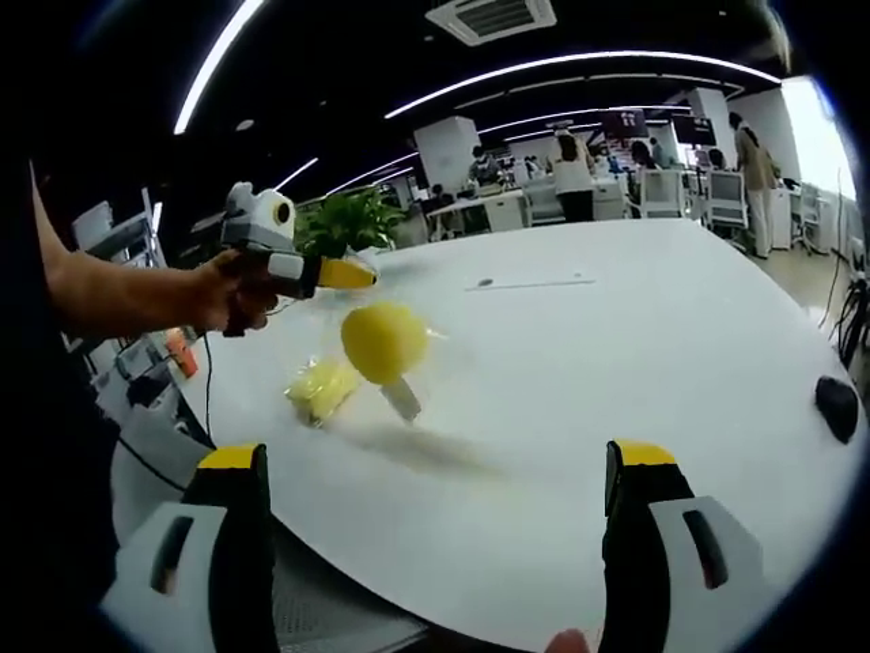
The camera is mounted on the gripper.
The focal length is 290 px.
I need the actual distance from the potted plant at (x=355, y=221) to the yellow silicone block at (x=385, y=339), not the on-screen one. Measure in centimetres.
Straight line: 67.0 centimetres.

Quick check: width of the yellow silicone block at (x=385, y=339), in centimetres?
It measures about 7.6 centimetres.

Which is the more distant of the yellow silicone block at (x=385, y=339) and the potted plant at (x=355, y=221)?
The potted plant is further away.

